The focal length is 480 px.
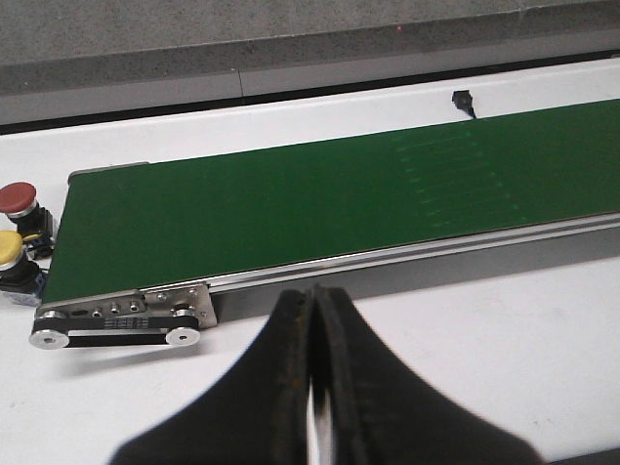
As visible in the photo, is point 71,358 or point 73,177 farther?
point 73,177

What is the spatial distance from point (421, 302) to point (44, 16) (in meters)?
0.61

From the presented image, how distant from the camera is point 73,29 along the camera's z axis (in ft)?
1.99

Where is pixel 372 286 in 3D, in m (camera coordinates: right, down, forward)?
(0.060, 0.052, 0.459)

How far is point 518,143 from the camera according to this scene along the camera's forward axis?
475mm

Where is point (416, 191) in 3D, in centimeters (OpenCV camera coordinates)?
(9.8, -3.7, 44.0)

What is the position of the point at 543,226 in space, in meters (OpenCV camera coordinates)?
(0.198, -0.006, 0.410)

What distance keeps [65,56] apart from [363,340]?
0.60 m

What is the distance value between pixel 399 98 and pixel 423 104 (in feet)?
0.11

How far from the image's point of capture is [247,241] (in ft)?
1.35

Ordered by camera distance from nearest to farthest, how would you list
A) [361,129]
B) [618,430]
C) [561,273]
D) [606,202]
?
[618,430]
[606,202]
[561,273]
[361,129]

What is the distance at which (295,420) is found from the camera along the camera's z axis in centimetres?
6.9

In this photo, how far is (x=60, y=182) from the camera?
0.56m

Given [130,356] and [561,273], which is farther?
[561,273]

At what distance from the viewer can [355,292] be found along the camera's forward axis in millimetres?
456

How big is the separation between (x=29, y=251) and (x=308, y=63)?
1.276 feet

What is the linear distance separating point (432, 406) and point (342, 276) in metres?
0.40

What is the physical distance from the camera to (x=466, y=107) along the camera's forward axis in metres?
0.62

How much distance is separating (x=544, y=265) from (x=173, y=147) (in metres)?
0.44

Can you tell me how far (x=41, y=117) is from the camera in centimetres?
62.8

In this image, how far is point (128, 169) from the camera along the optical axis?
47.4 cm

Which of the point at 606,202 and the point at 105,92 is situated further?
the point at 105,92

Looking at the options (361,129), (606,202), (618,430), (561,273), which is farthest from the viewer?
(361,129)
